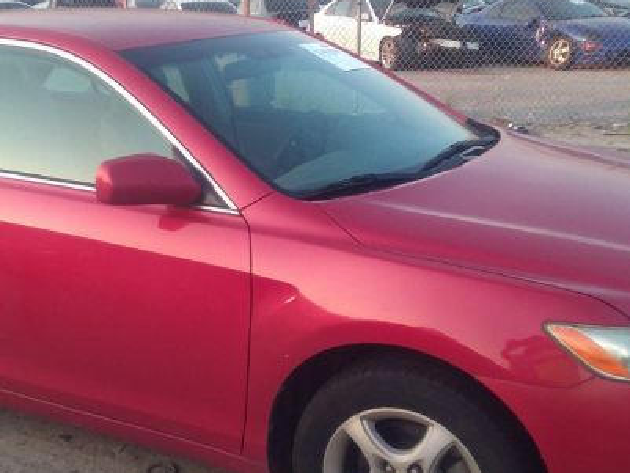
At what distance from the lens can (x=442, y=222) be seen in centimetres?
279

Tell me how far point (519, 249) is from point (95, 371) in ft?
4.69

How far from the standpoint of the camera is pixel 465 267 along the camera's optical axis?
2.58 meters

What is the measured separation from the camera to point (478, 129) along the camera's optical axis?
4.00 metres

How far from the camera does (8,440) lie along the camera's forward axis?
373cm

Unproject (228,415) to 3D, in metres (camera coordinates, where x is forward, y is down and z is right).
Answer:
(2.93, 0.55, -0.27)

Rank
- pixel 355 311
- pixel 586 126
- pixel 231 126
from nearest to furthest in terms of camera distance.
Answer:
pixel 355 311, pixel 231 126, pixel 586 126

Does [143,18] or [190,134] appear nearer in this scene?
[190,134]

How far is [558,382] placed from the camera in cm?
243

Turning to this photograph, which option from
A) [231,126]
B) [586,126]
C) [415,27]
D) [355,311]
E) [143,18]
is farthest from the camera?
[415,27]

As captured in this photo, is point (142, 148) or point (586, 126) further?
point (586, 126)

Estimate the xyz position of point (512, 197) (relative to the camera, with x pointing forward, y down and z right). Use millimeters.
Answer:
(3051, -120, 613)

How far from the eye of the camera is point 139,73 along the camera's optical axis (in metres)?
3.17

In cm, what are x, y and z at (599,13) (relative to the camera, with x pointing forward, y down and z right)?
(1809, -404, 514)

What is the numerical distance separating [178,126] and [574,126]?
336 inches

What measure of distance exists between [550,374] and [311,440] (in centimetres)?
75

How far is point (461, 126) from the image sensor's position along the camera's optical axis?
3.93m

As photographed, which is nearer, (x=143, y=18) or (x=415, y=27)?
(x=143, y=18)

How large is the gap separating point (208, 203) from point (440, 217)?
0.69 metres

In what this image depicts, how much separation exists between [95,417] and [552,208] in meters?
1.64

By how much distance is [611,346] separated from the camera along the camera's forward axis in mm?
2432

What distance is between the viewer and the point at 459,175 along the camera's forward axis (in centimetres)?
326

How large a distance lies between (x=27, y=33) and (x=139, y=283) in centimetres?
109
